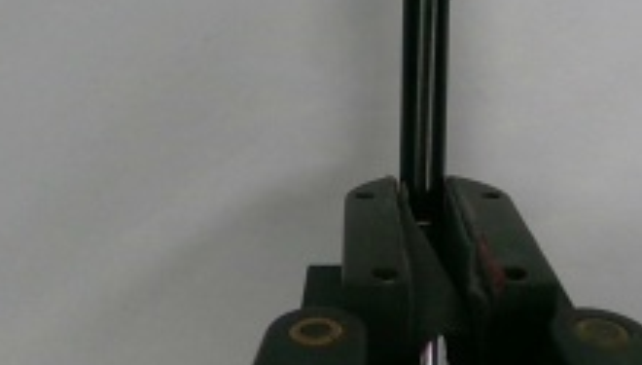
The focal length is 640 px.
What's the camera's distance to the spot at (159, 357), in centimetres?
12.5 centimetres.

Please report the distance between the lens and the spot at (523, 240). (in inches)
The depth is 3.2 inches.

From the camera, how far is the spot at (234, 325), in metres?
Somewhere near 0.124 metres.

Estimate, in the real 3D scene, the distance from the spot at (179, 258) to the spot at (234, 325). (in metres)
Approximately 0.017 metres.

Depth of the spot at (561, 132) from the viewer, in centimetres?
It's about 11.7 centimetres away.

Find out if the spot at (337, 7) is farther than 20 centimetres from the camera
no

